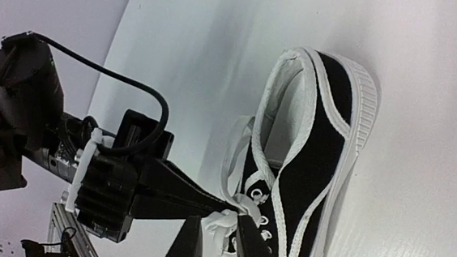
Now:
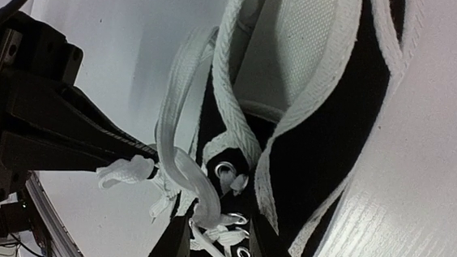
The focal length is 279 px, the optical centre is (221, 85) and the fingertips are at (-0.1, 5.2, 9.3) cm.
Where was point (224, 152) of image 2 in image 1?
[256, 182]
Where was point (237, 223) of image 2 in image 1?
[262, 223]
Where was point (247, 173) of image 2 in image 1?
[268, 193]
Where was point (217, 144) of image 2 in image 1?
[253, 178]
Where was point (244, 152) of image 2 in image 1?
[267, 182]
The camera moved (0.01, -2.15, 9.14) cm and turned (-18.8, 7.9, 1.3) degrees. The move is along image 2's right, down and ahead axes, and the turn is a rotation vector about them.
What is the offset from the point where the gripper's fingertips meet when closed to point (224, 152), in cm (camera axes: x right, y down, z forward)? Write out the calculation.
Same point in image 1: (256, 182)
Lens distortion: too large to triangulate
Estimated depth ~ 10.4 cm
Right of the camera = (x - centre x) * depth / focal length = (224 - 221) * 10.4 / 279 = 0.1 cm
Down from the camera = (y - centre y) * depth / focal length = (152 - 85) * 10.4 / 279 = 2.5 cm
From the fingertips = (right, down, depth) - fingertips = (0.1, 2.5, 10.4) - (-0.1, 5.2, 9.3) = (0.2, -2.7, 1.1) cm
Is that point where the fingertips would close? no
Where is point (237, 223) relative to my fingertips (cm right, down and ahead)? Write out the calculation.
Same point in image 1: (262, 223)
Lens distortion: too large to triangulate
Estimated depth ~ 11.0 cm
Right of the camera ~ 0.7 cm
Down from the camera ~ 5.9 cm
From the fingertips = (right, down, depth) - fingertips = (0.7, 5.9, 11.0) - (-0.1, 5.2, 9.3) = (0.8, 0.7, 1.7) cm
Is that point where the fingertips would close? maybe
